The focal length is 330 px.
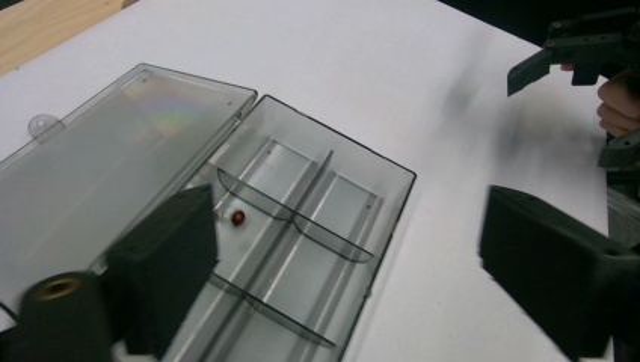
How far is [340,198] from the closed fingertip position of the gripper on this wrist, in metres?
0.14

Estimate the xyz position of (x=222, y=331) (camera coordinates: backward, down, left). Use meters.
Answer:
(-0.192, 0.088, 0.057)

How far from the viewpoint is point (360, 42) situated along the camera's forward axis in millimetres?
362

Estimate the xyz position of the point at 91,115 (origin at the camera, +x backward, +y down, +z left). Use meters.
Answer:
(-0.250, -0.051, 0.176)

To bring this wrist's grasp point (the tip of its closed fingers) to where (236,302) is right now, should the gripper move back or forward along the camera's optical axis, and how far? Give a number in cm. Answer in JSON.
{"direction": "forward", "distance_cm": 8.7}

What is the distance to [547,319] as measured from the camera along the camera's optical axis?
70 mm

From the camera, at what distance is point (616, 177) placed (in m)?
1.17

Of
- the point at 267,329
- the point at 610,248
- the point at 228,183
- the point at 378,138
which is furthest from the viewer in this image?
the point at 378,138

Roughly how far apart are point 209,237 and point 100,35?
1.014ft

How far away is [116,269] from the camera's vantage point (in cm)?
6.0

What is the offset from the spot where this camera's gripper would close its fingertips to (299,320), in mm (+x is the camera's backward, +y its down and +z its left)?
(-92, 80, 22)

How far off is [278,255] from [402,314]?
0.09 m

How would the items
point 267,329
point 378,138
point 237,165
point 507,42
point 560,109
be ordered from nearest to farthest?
1. point 267,329
2. point 237,165
3. point 378,138
4. point 560,109
5. point 507,42

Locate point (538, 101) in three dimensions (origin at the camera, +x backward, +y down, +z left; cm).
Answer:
(-37.4, -9.2, -25.1)

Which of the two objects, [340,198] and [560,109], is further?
[560,109]

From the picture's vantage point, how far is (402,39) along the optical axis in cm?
38.0

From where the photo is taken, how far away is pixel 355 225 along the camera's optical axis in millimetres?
248

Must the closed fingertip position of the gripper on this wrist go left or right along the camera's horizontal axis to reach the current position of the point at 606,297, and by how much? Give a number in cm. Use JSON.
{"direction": "right", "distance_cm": 4.2}

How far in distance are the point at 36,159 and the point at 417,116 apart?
0.31m

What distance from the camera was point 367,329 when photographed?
21.3 centimetres

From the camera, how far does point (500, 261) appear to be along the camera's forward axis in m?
0.08

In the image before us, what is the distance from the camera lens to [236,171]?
0.25 meters

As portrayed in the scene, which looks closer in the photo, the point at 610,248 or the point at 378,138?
the point at 610,248

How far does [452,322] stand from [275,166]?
0.17 m

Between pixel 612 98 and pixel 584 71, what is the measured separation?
0.116 ft

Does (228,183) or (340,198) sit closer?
(228,183)

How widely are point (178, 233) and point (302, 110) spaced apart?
0.785 feet
